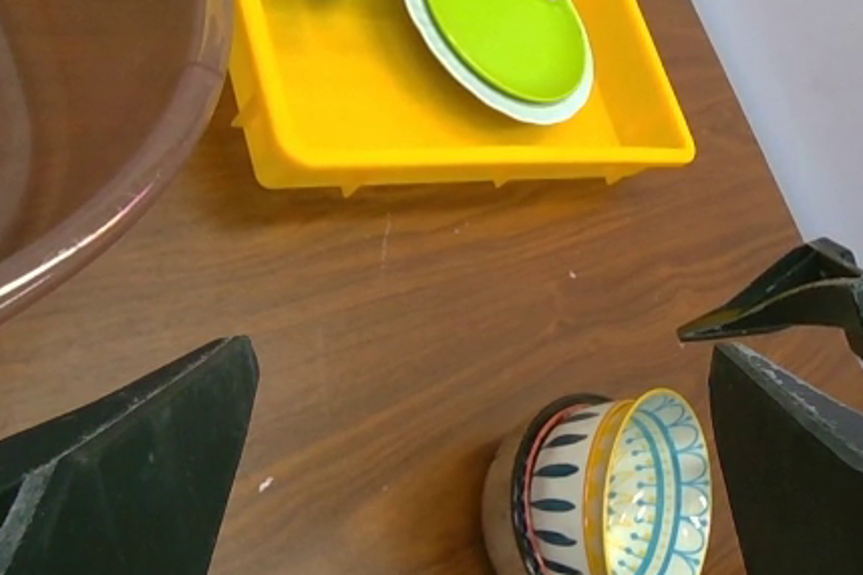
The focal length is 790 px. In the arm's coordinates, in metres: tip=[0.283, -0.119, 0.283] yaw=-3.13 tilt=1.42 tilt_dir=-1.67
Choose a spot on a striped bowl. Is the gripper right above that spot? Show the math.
Striped bowl: pixel (560, 511)
Spot straight below the gripper: (114, 541)
Offset right in the picture ≈ 0.180 m
Offset up in the picture ≈ 0.021 m
Picture right, in the arm's axes = (cos(yaw), sin(yaw)) = (cos(-3.13), sin(-3.13)) = (-1.000, -0.012)
Picture up, in the arm's axes = (-sin(yaw), cos(yaw)) = (0.012, -1.000)
Move = offset right * picture right + offset up * picture up = 0.180 * (-1.000, -0.012) + 0.021 * (0.012, -1.000) = (-0.180, -0.023) m
New position = tip + move = (0.283, -0.119) + (-0.180, -0.023) = (0.103, -0.142) m
Distance to move = sqrt((-0.180)^2 + (-0.023)^2) = 0.181 m
Lined up (within 0.02 m)? 0.181 >= 0.02, so no
